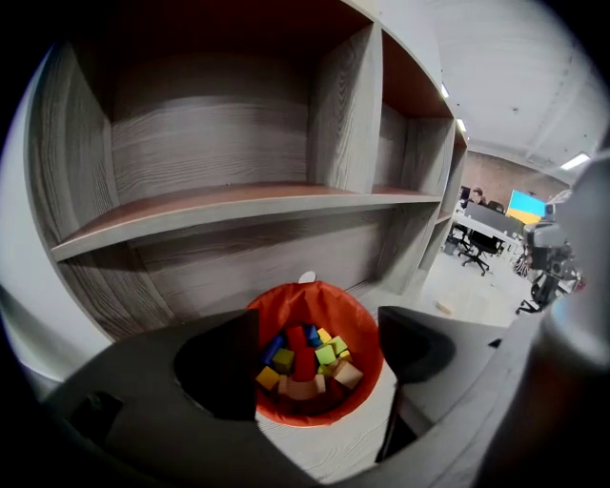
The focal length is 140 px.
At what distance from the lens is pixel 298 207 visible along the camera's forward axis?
0.107 meters

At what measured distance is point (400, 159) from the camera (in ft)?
1.124

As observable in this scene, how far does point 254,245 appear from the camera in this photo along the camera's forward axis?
240 millimetres

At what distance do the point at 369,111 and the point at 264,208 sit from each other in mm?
137

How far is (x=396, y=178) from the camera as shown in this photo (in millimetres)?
362

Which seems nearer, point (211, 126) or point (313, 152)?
point (211, 126)

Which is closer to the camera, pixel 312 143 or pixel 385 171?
pixel 312 143

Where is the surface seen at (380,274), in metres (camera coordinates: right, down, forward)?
(0.252, 0.128, 0.512)

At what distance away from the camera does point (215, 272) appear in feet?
0.719

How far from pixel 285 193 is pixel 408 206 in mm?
402

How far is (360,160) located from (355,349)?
0.283 meters

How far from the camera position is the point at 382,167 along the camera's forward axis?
1.054 feet

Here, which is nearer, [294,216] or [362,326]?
[362,326]

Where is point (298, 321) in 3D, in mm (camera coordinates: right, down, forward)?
(-29, 151, 245)

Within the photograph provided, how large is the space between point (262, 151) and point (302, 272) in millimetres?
255

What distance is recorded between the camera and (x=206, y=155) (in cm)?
14.7

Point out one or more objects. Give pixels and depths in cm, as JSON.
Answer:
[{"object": "container", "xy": [285, 310], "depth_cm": 20.7}]

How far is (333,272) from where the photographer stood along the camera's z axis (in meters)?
0.389
